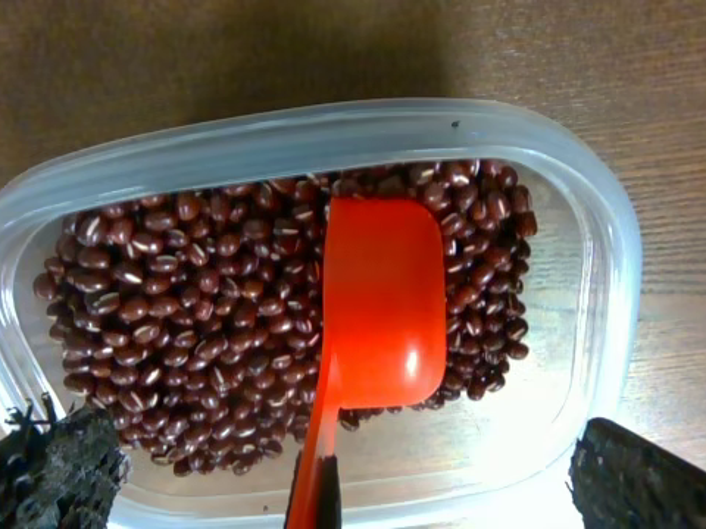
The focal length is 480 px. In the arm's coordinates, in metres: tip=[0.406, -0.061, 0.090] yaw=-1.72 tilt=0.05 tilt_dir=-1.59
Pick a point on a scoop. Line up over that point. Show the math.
Scoop: pixel (381, 369)
Going straight down, the gripper lands at: (348, 380)
Gap right in the picture ~ 0.008 m
Gap up in the picture ~ 0.003 m
Picture right, in the arm's axes = (cos(yaw), sin(yaw)) = (cos(-1.72), sin(-1.72)) = (-0.149, -0.989)
Picture up, in the arm's axes = (-sin(yaw), cos(yaw)) = (0.989, -0.149)
Move = gap right * picture right + gap up * picture up = 0.008 * (-0.149, -0.989) + 0.003 * (0.989, -0.149) = (0.002, -0.008) m
Goal = tip + move = (0.406, -0.061) + (0.002, -0.008) = (0.408, -0.069) m
Distance to move = sqrt(0.002**2 + (-0.008)**2) = 0.008 m
Lined up before the move (within 0.02 m)? 0.008 < 0.02, so yes
